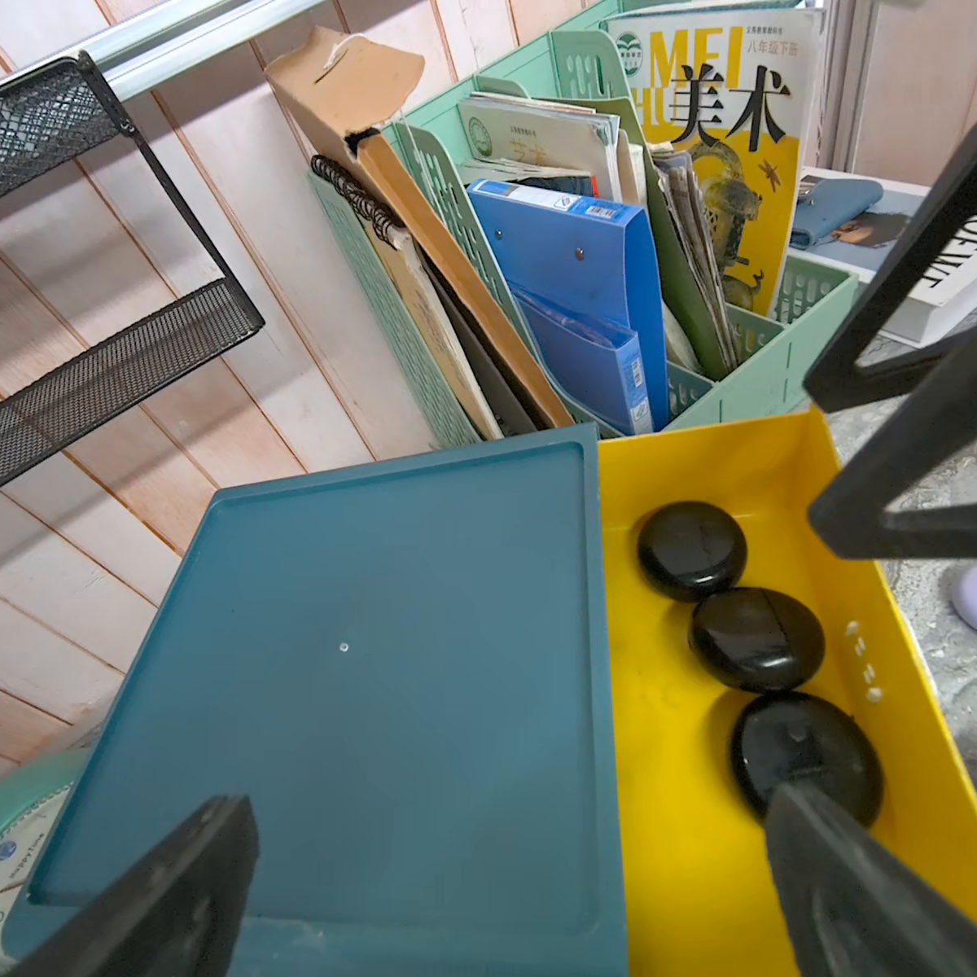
- planar end effector move to the pulled-out yellow plastic drawer at (706, 921): 6 cm to the right, 11 cm down
- the pulled-out yellow plastic drawer at (706, 921) approach depth from the jaw tips: 4 cm
